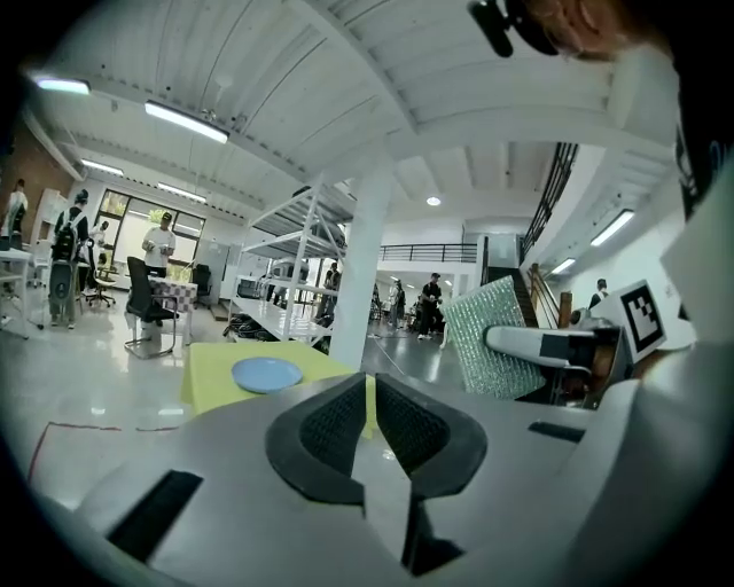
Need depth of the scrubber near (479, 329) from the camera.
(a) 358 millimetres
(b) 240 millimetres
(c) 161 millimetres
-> c
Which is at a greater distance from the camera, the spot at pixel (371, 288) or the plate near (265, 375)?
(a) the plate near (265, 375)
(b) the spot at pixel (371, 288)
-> b
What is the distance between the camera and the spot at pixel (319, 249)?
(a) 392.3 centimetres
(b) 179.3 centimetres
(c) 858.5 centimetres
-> b
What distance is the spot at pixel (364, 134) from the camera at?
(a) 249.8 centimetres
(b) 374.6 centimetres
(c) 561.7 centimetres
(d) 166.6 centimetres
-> d
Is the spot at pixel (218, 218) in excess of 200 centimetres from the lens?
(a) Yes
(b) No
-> a
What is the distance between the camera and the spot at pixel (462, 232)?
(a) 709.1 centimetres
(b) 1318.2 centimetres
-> a
